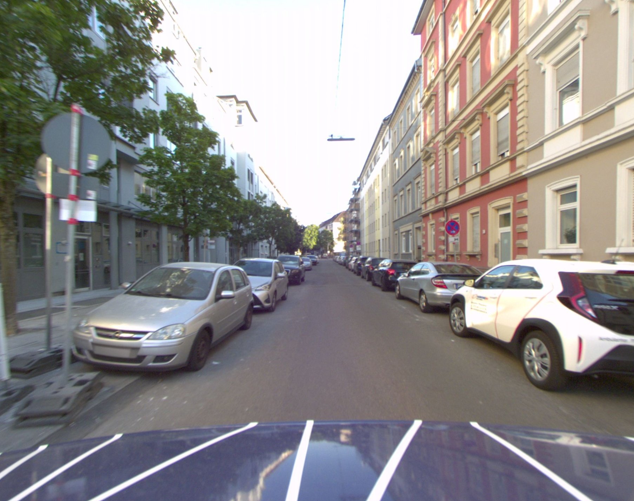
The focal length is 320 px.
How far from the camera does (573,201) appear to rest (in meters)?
9.88

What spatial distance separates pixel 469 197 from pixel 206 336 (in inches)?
555

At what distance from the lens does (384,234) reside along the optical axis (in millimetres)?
37275

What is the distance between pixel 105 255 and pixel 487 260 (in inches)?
713

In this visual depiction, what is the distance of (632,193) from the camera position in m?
7.48

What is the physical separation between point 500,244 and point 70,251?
17035 mm

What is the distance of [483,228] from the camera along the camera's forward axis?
1413 centimetres

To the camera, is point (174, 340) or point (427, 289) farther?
point (427, 289)

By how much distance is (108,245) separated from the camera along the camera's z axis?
15.9 m

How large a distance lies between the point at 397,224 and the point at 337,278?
11.4 m

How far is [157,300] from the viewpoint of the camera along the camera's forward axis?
16.1 ft

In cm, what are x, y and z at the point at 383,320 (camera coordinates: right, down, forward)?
(168, 180, 816)

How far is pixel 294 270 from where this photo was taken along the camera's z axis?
17.3 meters

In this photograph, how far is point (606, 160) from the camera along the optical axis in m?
8.09

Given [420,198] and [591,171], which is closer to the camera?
[591,171]

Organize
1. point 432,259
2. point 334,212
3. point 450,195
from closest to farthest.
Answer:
point 450,195, point 432,259, point 334,212

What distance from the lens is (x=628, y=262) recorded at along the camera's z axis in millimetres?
7467

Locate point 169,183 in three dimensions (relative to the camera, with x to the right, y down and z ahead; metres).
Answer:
(-5.51, -2.45, 11.78)

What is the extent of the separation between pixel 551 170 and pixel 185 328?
11.1 meters

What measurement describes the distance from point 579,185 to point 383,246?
29.1m

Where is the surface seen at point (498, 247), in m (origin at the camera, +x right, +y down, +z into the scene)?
(7.43, -0.09, 13.33)

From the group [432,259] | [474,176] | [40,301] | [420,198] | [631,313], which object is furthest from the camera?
[420,198]
